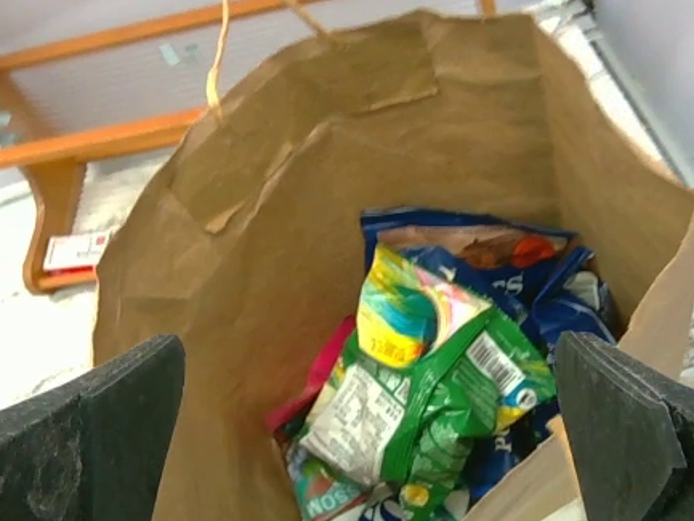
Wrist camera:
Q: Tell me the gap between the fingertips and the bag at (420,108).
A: 0.213 m
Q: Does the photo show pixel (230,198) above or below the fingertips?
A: above
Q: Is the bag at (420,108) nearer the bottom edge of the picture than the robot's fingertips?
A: no
